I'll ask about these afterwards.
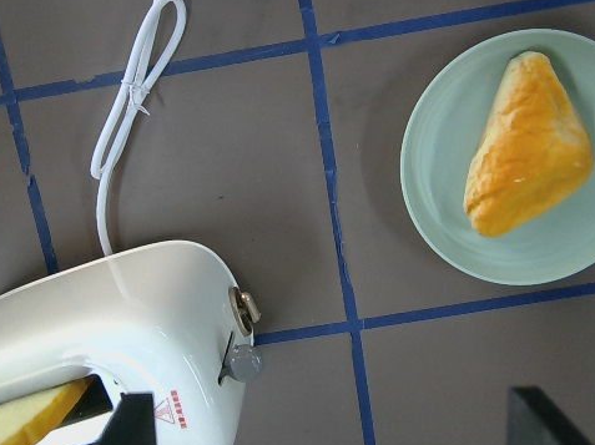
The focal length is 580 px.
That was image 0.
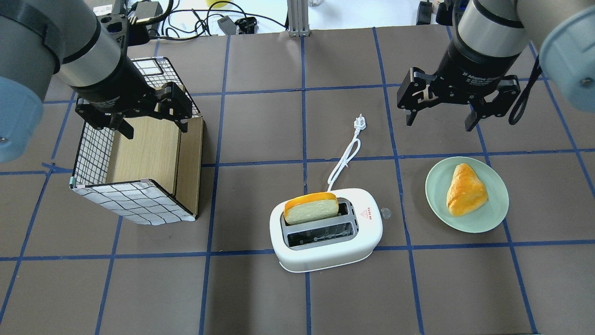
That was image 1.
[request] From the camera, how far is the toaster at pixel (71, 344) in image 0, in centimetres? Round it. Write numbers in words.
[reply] thirty-four centimetres
